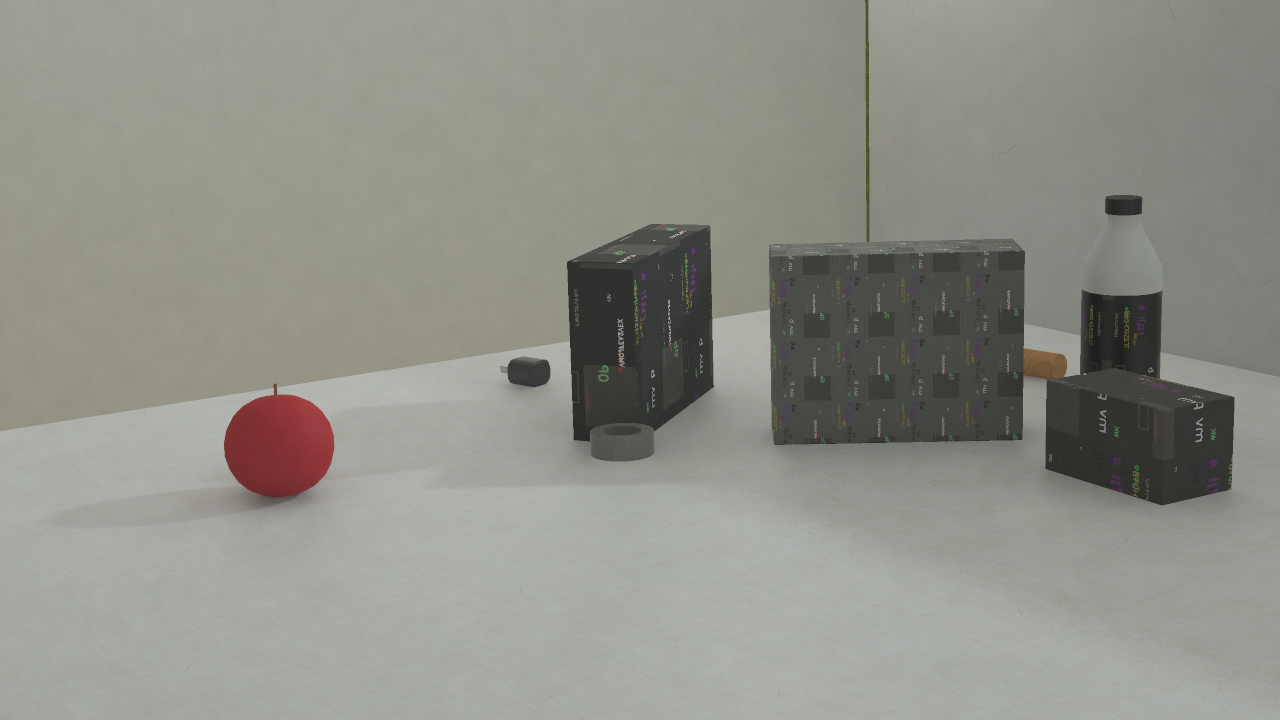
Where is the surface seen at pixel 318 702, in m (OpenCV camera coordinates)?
(-0.181, 0.192, 1.106)

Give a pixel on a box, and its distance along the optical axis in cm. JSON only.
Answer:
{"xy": [640, 327], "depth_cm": 163.5}

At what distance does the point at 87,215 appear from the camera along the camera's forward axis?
3861 mm

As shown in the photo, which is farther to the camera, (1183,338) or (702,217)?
(702,217)

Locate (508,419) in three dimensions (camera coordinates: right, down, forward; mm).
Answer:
(-116, 53, 1740)

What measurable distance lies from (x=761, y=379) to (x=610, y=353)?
272 mm

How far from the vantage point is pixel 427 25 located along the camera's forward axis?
4274 millimetres

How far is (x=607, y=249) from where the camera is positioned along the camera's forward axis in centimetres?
168.3

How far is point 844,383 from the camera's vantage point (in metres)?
1.61

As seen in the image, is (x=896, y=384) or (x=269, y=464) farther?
(x=896, y=384)

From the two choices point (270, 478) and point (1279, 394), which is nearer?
point (270, 478)

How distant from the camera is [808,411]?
5.314 ft

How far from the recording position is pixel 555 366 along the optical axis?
6.392ft

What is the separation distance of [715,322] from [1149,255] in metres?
0.62

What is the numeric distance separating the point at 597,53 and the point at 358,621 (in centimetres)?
344.5

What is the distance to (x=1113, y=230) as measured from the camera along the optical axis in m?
1.63

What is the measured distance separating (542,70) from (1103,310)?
2979mm

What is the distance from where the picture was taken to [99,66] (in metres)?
3.83
